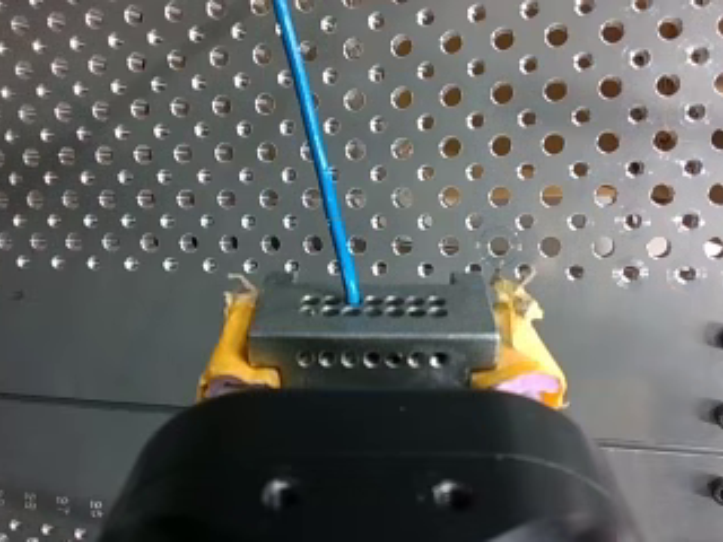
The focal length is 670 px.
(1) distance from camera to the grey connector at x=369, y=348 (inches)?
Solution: Depth: 4.6 in.
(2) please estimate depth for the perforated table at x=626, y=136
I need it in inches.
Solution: Around 10.1 in.
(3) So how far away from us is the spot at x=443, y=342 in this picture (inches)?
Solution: About 4.5 in.
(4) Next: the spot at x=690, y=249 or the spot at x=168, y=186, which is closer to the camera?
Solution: the spot at x=690, y=249
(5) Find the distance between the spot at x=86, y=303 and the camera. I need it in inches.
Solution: 13.0 in or so.
